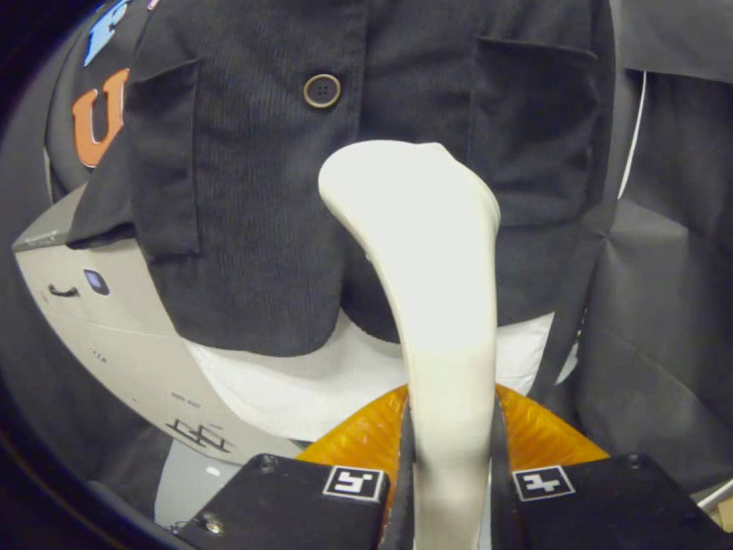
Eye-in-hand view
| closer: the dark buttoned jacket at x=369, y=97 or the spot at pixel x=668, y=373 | dark buttoned jacket at x=369, y=97 |
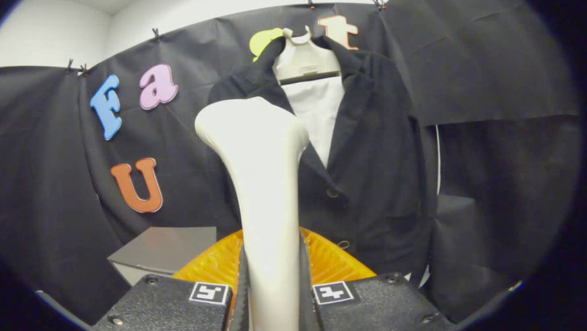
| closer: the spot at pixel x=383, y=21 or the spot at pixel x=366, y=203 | spot at pixel x=366, y=203 |
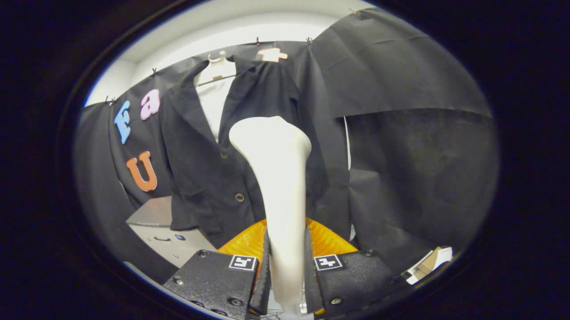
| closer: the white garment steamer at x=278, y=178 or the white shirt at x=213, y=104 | white garment steamer |
